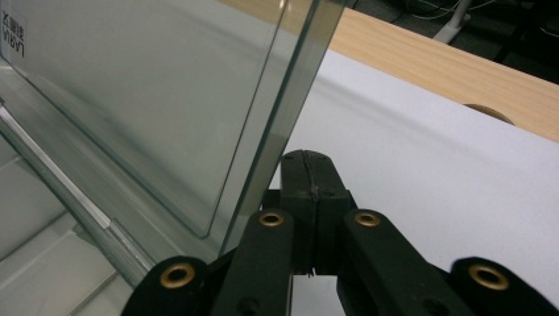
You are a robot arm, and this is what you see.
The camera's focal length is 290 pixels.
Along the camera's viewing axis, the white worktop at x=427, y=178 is 15.5 centimetres out.
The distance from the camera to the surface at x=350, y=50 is 25.8 centimetres.
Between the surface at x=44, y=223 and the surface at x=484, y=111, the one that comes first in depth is the surface at x=44, y=223.
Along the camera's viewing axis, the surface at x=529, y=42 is 71.3 centimetres out.
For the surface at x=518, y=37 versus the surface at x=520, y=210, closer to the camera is the surface at x=520, y=210.
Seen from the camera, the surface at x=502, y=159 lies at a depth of 16.0 centimetres.
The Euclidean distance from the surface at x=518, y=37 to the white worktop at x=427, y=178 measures 84.9 centimetres.
